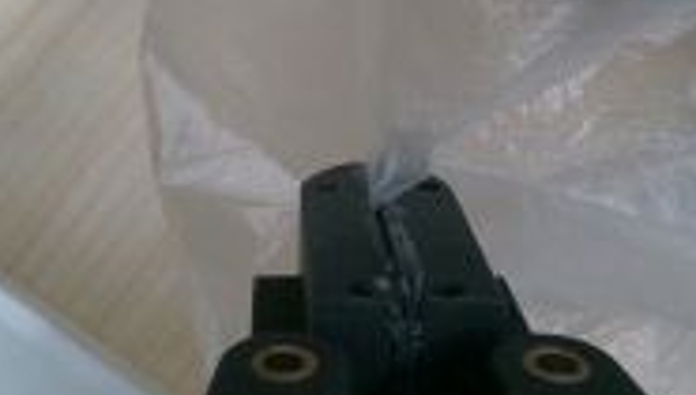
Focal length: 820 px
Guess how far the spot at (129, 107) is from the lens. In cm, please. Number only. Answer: 21.6
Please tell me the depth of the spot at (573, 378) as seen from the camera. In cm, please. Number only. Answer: 7.4
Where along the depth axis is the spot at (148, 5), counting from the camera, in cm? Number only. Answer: 21.5
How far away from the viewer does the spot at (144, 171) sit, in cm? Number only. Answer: 21.4
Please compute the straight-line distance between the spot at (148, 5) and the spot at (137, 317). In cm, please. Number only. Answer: 8.3
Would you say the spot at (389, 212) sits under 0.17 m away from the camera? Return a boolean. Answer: True
